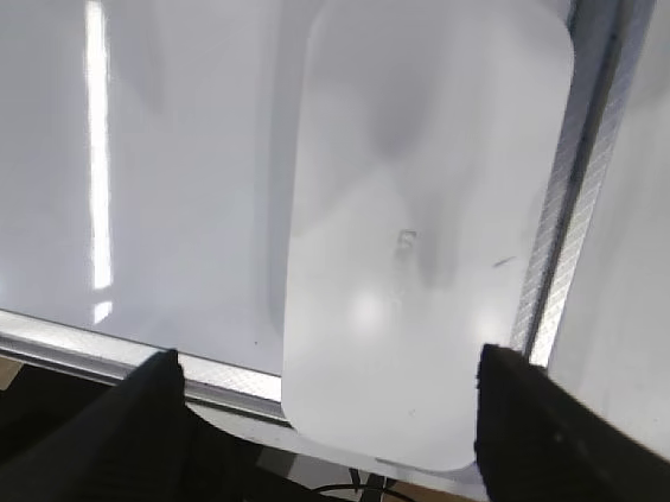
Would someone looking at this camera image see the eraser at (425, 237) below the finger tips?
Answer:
no
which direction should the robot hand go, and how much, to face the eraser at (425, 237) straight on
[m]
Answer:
right 0.025, up 0.019
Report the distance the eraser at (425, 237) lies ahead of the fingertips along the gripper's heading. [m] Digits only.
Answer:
0.035
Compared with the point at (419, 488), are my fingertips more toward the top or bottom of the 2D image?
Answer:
top
